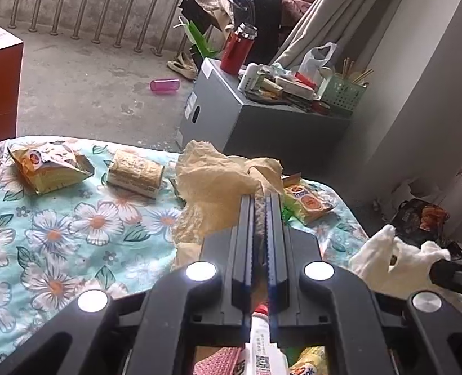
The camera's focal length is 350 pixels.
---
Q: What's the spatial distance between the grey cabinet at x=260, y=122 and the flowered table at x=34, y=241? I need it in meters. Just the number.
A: 0.919
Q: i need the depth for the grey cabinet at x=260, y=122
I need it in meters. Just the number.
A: 1.151
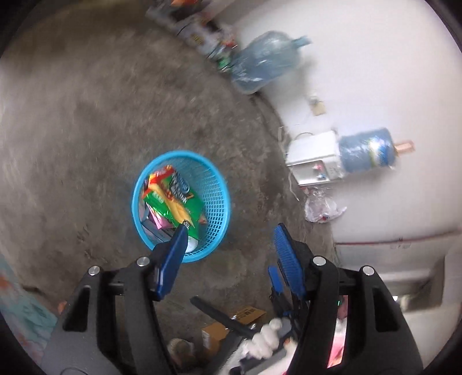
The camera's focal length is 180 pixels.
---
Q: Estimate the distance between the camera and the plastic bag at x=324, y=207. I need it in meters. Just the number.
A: 1.354
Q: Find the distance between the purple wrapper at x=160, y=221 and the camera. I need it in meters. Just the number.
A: 0.316
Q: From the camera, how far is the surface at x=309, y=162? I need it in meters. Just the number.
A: 1.074
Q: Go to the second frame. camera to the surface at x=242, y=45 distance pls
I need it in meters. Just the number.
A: 0.866
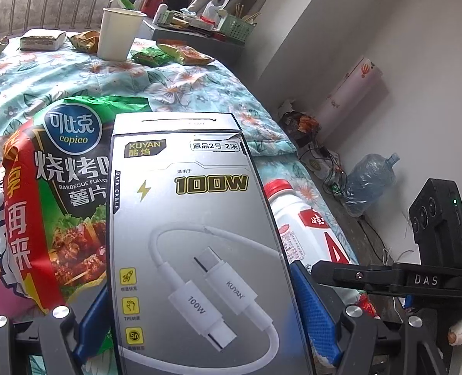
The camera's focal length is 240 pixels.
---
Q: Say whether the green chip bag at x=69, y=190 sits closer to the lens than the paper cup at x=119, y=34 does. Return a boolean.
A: true
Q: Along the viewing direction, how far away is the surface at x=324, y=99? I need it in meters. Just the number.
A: 1.452
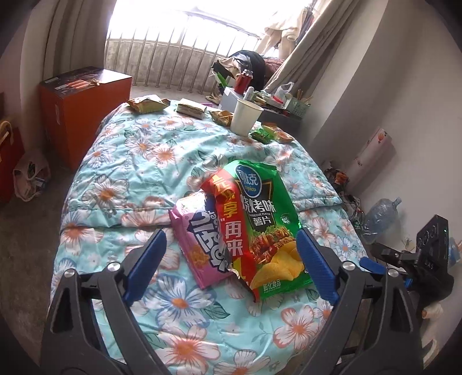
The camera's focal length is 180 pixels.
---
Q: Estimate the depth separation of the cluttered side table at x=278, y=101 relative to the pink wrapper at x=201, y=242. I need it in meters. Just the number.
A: 1.067
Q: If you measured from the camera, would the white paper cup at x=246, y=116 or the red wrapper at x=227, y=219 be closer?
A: red wrapper
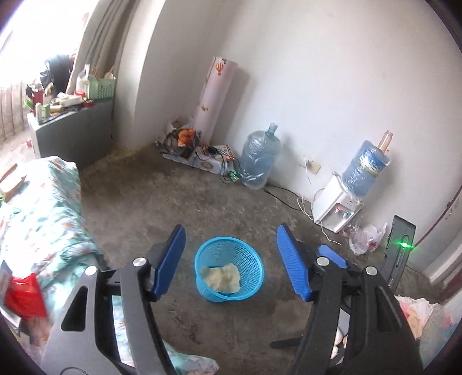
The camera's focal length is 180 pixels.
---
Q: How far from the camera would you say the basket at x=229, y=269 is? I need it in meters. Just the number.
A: 0.720
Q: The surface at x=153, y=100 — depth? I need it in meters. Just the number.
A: 1.084
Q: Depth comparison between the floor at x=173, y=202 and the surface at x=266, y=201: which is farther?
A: surface at x=266, y=201
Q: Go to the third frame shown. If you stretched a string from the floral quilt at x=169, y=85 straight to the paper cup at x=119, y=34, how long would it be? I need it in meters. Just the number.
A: 0.121
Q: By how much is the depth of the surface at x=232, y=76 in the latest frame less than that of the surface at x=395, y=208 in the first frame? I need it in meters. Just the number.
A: 0.473
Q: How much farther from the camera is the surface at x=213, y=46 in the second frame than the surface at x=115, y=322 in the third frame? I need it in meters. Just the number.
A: 0.635
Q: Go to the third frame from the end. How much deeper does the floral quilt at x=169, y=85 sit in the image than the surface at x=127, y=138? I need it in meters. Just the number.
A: 0.198
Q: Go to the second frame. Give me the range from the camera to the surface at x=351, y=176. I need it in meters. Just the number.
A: 1.198
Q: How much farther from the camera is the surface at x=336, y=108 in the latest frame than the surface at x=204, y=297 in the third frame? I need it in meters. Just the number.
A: 0.979
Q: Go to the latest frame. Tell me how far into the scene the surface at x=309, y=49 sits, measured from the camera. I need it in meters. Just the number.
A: 0.922
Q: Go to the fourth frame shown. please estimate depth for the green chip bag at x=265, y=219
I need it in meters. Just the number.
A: 0.243
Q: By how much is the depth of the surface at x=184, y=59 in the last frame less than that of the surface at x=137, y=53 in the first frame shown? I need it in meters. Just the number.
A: 1.014
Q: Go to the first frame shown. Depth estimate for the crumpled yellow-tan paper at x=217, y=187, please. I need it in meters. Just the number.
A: 0.137
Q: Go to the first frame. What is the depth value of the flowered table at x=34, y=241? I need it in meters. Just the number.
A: 0.335
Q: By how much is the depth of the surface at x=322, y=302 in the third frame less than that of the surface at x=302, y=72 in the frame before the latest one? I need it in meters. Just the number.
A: 1.141
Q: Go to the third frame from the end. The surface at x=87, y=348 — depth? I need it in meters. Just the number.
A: 0.056
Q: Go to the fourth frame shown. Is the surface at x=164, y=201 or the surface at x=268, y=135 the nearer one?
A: surface at x=164, y=201
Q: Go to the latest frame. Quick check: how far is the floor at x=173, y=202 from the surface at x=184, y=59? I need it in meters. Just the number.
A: 1.066
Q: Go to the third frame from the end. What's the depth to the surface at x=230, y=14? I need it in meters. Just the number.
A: 1.055
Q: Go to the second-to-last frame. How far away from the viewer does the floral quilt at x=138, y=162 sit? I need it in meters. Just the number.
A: 0.258
